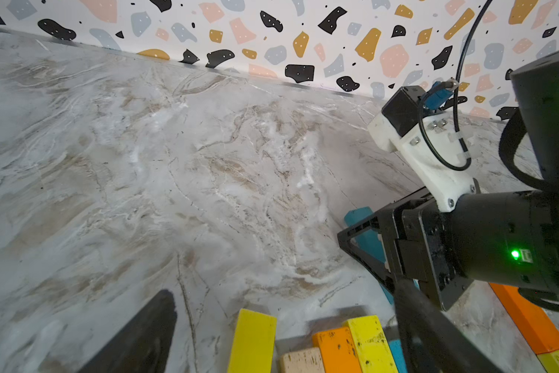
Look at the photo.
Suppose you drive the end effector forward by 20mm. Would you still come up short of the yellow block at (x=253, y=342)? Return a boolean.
True

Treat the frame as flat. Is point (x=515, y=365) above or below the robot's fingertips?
In the frame, point (x=515, y=365) is below the robot's fingertips.

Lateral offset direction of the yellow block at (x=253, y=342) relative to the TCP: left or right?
That's left.

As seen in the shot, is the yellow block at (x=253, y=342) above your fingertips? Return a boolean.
False.

